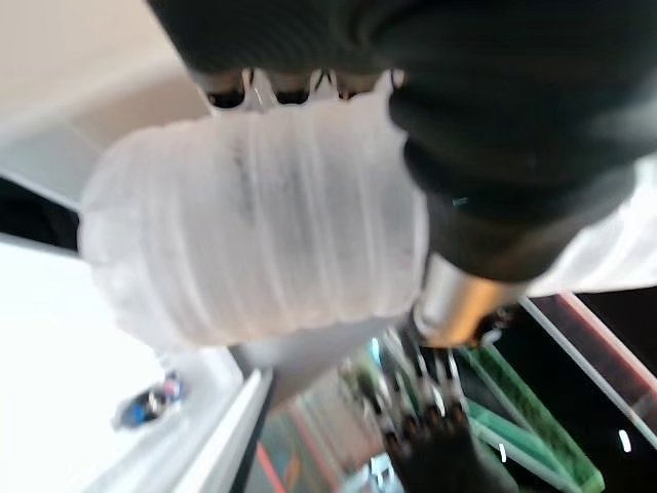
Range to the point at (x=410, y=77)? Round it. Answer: ~7 centimeters
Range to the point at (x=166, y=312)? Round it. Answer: ~9 centimeters
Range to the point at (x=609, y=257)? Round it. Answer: ~11 centimeters
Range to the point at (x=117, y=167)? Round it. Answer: ~9 centimeters
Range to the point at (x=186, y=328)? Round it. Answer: ~9 centimeters
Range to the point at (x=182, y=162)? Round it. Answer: ~9 centimeters
